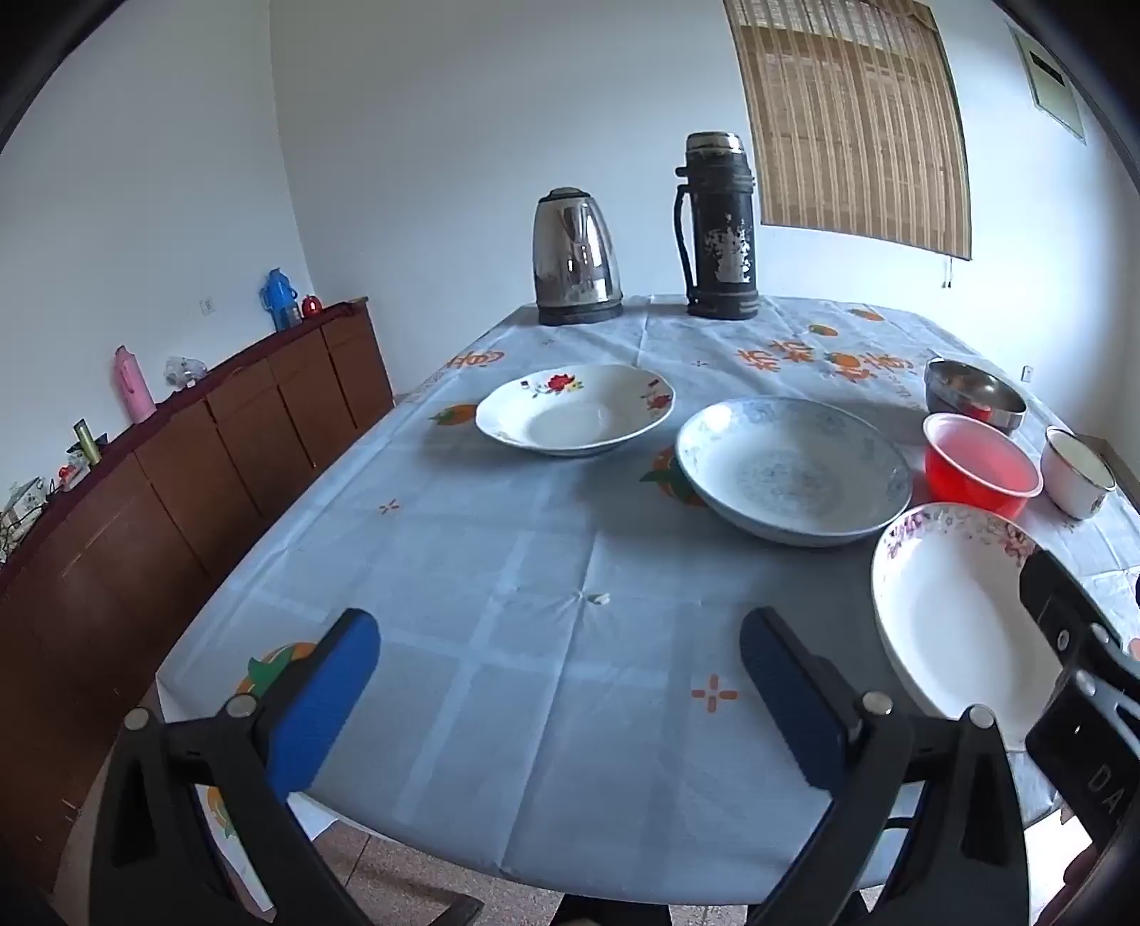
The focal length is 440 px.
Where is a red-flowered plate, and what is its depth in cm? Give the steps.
Pixel: (579, 409)
Opposite edges: (477, 410), (670, 410)
Apparent span = 670 − 477 = 193 px
Physical span ≈ 17.4 cm
Distance = focal length × physical span / apparent span = 440 × 17.4 / 193 = 39.7 cm
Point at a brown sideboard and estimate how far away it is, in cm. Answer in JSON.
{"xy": [247, 467], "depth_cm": 161.1}
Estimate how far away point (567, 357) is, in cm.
57.1
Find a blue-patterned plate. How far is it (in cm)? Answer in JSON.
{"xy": [797, 471], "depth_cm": 29.3}
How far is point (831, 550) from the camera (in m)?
0.23
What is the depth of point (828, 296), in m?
1.60
